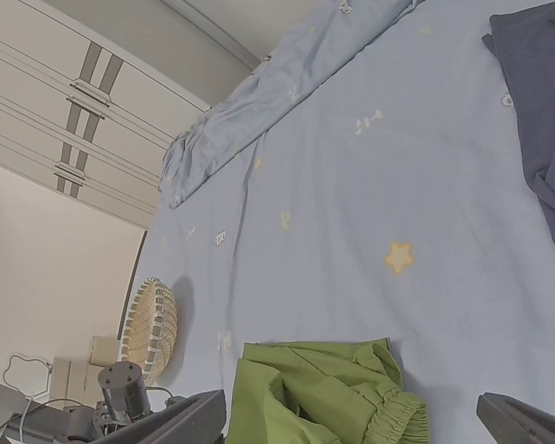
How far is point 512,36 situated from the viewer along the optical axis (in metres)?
0.255

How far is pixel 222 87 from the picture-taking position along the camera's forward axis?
1458 mm

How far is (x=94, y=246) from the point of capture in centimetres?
333.5

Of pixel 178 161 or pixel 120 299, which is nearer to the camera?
pixel 178 161

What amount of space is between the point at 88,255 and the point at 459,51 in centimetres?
404.8

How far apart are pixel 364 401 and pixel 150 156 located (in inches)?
72.81

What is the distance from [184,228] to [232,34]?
1.265 m

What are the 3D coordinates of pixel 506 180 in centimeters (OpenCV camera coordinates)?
(21.2, -4.7, 21.0)

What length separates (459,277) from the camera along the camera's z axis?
21.0 centimetres

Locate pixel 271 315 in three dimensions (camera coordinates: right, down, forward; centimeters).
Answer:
(-1.2, 13.3, 39.2)

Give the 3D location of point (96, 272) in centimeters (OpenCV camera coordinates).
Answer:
(-232.6, 55.8, 332.3)

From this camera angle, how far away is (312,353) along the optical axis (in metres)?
0.280

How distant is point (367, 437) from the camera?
0.170 m

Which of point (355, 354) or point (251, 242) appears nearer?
point (355, 354)

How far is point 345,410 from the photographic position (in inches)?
7.72

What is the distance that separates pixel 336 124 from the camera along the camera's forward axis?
0.477 metres

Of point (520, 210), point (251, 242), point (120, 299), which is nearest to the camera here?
point (520, 210)

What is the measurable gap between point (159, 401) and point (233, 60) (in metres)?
1.698

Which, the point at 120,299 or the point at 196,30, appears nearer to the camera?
the point at 196,30

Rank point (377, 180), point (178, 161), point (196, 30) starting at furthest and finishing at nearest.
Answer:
point (196, 30)
point (178, 161)
point (377, 180)

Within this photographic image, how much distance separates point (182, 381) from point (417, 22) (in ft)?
2.826

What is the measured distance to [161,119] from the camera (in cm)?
147.4

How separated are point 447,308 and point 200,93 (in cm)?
143.8
